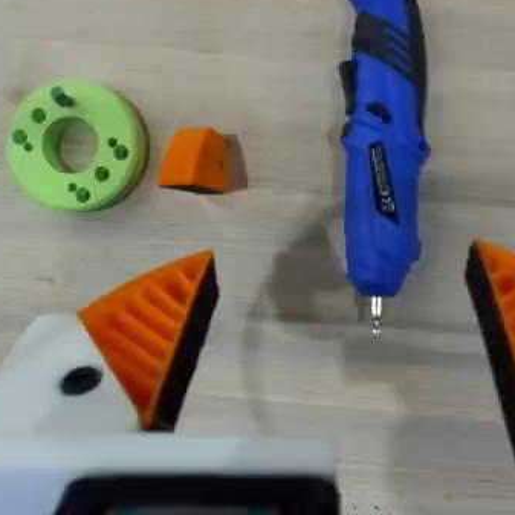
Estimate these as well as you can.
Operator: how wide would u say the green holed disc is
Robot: 9.1 centimeters
